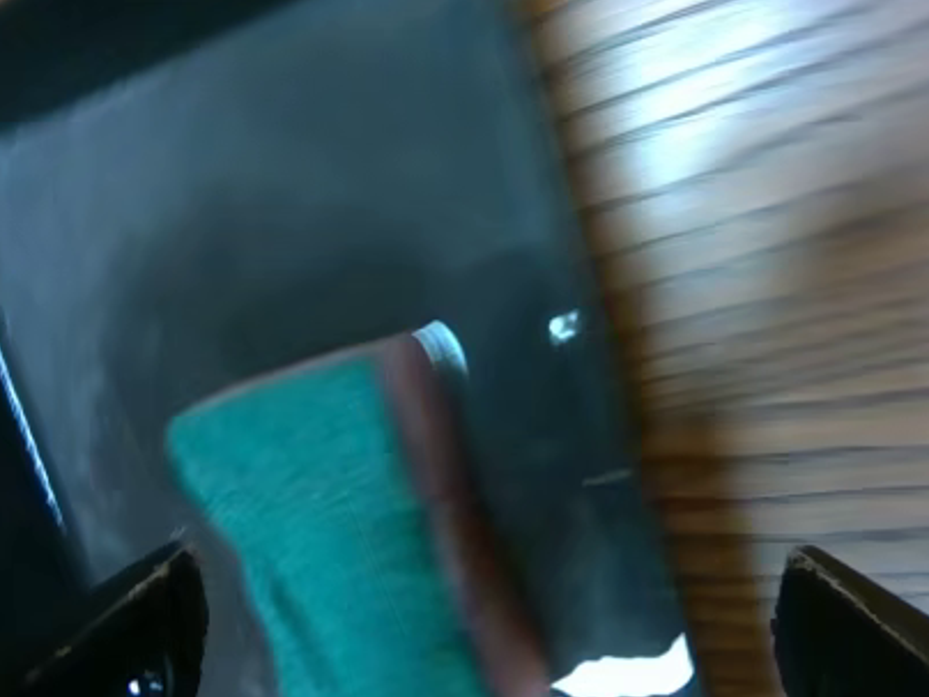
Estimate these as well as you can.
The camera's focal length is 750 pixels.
Estimate the distance from the camera to the glossy black tray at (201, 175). (Unit: metres) Reply in plain English.
=> Estimated at 0.182 metres.
Is the glossy black tray rightward of where the gripper currently is? True or false?
=> False
